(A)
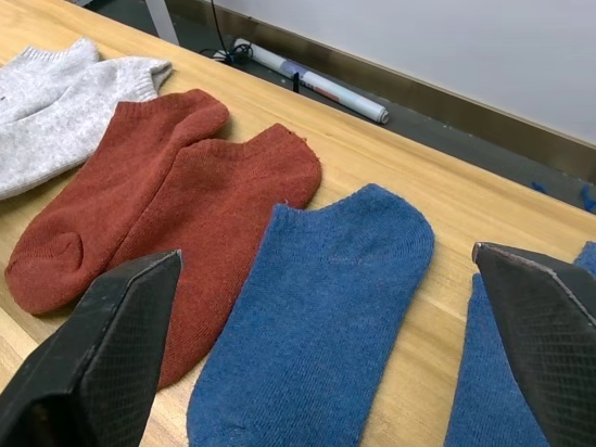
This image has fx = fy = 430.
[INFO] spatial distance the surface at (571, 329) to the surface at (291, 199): 0.203 m
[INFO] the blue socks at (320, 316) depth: 0.215 m
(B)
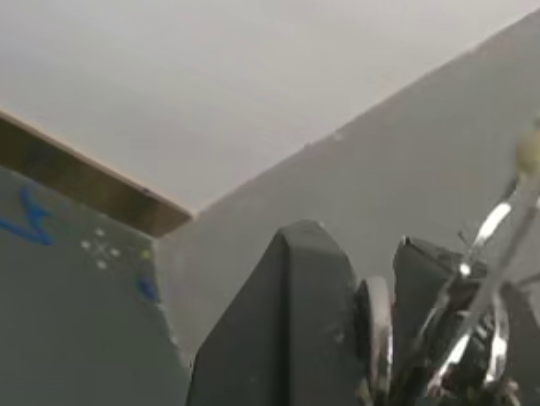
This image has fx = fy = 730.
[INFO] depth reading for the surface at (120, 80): 0.921 m
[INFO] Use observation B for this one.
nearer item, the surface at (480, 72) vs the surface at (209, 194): the surface at (480, 72)
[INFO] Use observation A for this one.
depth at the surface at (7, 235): 0.275 m
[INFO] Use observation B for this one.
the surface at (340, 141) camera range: 1.052 m
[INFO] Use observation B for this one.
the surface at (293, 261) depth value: 0.077 m
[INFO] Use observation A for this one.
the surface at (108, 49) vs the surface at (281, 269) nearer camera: the surface at (281, 269)
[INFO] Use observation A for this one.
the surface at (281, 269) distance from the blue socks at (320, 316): 0.034 m
